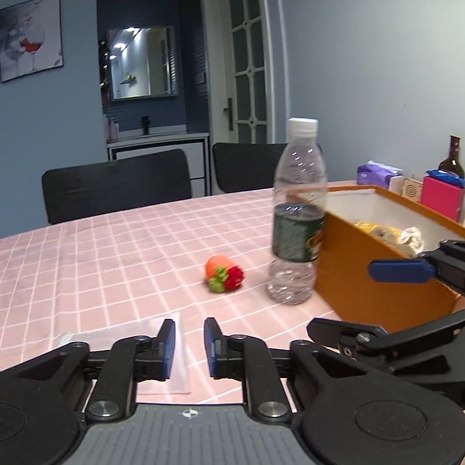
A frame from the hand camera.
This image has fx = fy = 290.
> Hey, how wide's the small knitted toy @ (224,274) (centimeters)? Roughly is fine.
Probably around 5 centimeters.
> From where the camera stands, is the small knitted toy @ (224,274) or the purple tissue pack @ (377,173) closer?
It looks like the small knitted toy is nearer.
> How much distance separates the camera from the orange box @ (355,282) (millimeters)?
Approximately 287 millimeters.
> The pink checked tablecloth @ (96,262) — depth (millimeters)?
Its depth is about 487 millimeters.
